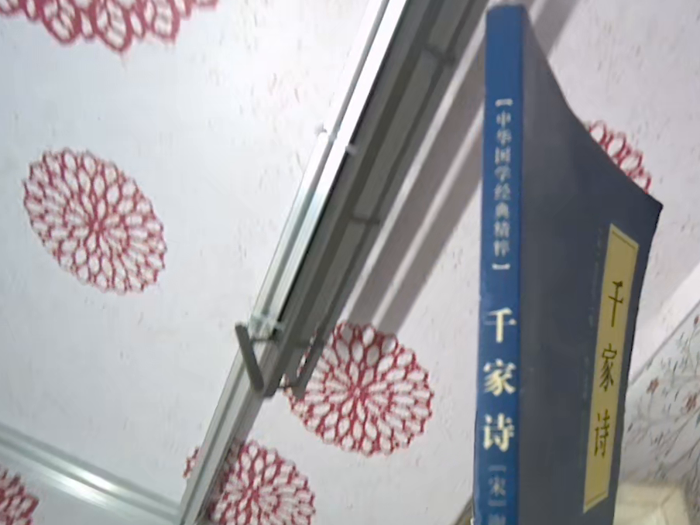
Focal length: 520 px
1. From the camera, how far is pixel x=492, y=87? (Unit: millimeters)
92 mm
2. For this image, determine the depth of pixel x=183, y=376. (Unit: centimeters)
80.7 cm
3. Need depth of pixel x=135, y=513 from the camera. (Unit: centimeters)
92.5 cm
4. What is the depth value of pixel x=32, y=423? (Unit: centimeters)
93.2 cm
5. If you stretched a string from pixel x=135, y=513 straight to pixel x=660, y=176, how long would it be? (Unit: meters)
0.905 m
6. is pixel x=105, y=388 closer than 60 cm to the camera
no
